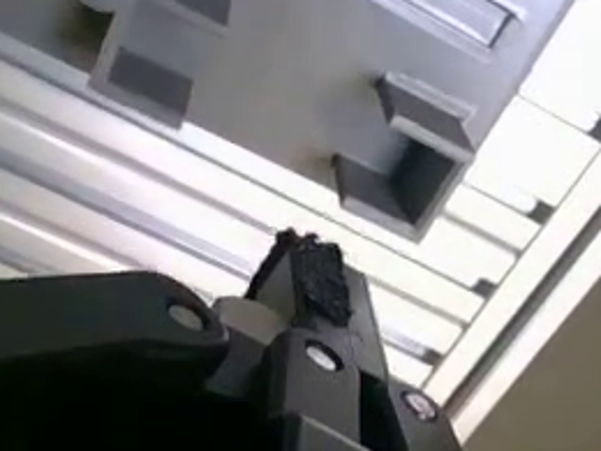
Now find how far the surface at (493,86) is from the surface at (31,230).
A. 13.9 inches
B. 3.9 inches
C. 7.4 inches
C. 7.4 inches
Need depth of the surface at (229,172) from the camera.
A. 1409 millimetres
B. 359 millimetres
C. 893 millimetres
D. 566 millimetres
B. 359 millimetres
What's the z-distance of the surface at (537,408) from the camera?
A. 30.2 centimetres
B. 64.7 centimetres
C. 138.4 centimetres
C. 138.4 centimetres
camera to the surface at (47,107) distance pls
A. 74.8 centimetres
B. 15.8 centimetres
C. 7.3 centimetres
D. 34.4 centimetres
D. 34.4 centimetres
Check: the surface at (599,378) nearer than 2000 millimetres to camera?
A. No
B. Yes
B. Yes
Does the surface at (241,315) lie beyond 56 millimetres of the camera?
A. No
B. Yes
B. Yes
